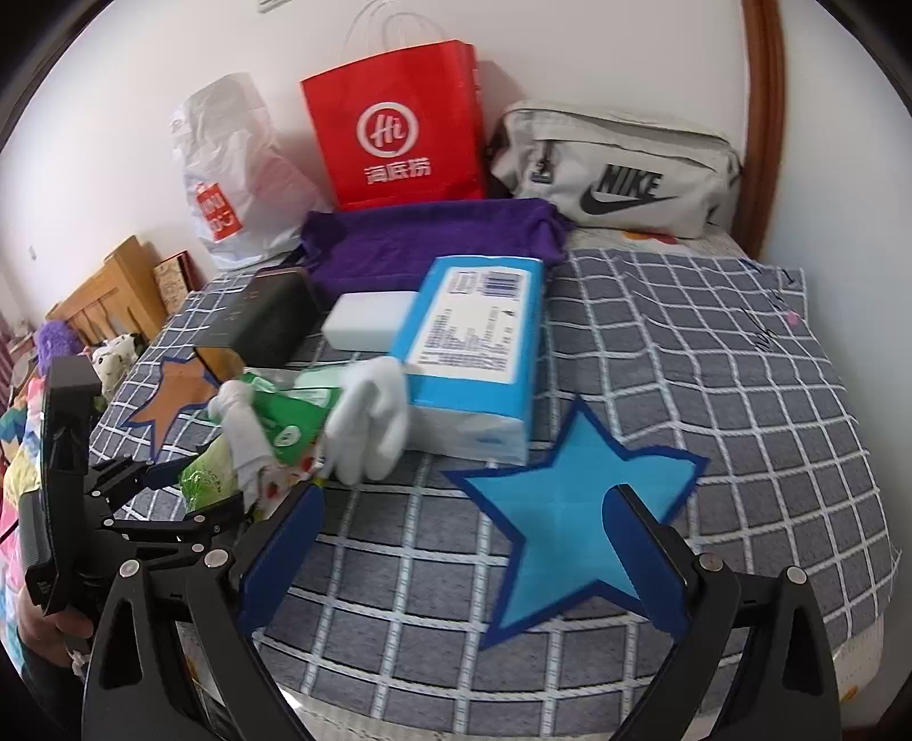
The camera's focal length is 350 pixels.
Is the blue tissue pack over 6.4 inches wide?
no
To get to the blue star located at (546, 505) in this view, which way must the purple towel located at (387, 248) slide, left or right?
right
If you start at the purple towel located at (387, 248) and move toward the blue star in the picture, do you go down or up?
down
